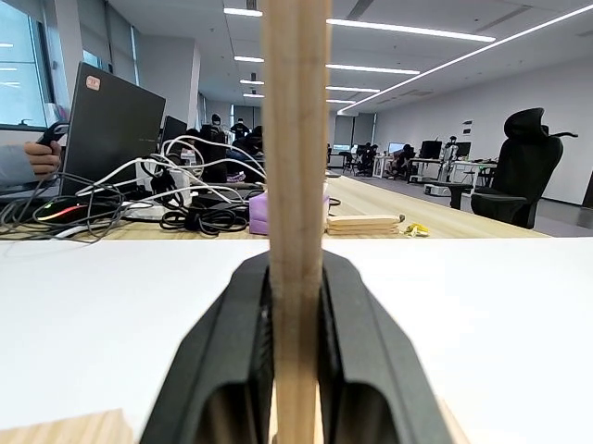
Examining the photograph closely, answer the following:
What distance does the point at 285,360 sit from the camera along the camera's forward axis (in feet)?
0.256

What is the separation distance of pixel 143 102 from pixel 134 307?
0.598m

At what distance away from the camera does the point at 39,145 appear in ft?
1.893

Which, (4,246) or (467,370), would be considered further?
(4,246)

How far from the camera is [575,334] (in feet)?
0.784

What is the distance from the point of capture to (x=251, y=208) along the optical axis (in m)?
0.480

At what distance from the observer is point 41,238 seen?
0.394 metres

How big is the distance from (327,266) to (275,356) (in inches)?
1.13

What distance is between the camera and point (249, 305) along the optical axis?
0.225 ft

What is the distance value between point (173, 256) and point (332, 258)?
315mm

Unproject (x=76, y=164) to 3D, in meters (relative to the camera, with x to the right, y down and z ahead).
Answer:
(-0.396, -0.132, 0.505)

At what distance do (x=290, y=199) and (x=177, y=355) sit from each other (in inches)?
1.61

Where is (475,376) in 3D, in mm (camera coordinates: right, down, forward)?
(120, 94, 189)

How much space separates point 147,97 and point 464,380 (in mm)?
792

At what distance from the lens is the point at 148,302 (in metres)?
0.252

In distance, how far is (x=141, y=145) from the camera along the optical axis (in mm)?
701

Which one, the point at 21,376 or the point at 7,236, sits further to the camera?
the point at 7,236

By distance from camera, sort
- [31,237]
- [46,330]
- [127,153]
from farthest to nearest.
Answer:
1. [127,153]
2. [31,237]
3. [46,330]

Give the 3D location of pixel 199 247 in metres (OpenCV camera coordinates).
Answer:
(-0.134, 0.014, 0.388)

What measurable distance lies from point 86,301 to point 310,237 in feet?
0.883

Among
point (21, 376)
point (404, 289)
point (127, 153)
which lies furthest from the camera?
point (127, 153)

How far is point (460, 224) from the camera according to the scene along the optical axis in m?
0.616
